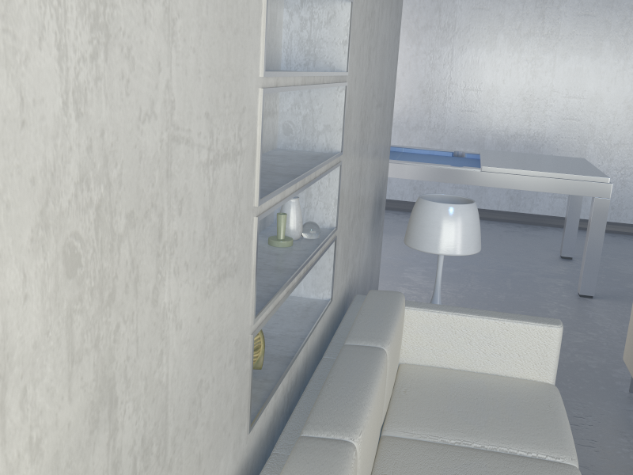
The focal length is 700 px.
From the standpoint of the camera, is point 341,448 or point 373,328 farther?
point 373,328

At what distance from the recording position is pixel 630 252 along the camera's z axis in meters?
6.25

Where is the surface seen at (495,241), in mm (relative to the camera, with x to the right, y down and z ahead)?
(1644, 33, 6382)

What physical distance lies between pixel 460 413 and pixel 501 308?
2363 mm

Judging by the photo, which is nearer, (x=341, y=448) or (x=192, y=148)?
(x=192, y=148)

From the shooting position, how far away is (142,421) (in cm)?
97

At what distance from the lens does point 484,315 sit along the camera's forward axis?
104 inches

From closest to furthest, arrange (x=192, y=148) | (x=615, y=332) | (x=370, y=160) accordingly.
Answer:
1. (x=192, y=148)
2. (x=370, y=160)
3. (x=615, y=332)

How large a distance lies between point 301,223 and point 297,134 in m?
0.33

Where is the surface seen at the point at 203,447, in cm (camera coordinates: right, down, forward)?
(-20, 37, 124)

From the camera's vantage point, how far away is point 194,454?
1.20 m

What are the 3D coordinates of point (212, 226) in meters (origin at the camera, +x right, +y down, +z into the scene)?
(-0.17, -0.02, 1.16)

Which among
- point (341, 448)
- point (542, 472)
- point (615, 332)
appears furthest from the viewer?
point (615, 332)

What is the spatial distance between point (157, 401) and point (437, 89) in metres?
6.48

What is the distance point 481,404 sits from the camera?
2379 millimetres

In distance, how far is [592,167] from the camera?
5.18 m

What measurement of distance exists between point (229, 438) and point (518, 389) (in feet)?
4.76

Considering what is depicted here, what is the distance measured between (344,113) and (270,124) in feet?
0.79

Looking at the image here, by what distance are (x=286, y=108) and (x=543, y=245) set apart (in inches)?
181

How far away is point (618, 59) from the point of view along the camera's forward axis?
666cm

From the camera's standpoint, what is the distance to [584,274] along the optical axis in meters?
4.84

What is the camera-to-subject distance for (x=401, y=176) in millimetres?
4960

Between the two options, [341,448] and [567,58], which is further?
[567,58]
